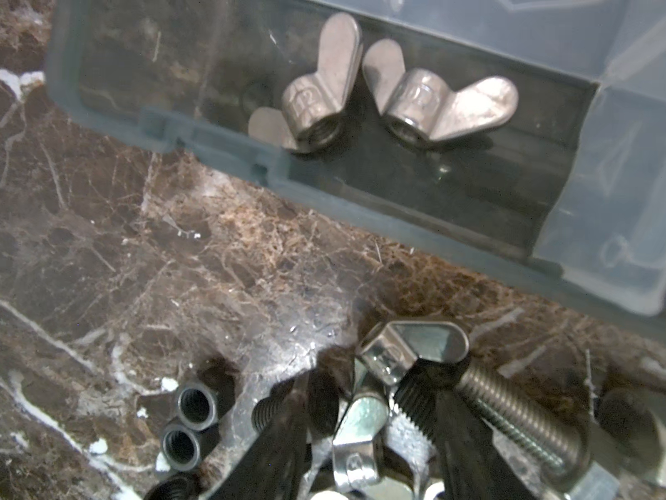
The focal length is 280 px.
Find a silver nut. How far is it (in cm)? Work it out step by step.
Pixel: (428, 115)
Endpoints: (365, 79), (500, 125)
Size in the image = sqrt((500 - 365)**2 + (125 - 79)**2) = 143 px
Physical size ~ 4.8 cm
Depth = focal length * physical size / size in the image = 280 * 4.8 / 143 = 9.4 cm
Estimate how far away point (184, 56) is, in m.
0.122
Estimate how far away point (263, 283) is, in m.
0.124
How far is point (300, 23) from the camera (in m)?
0.110
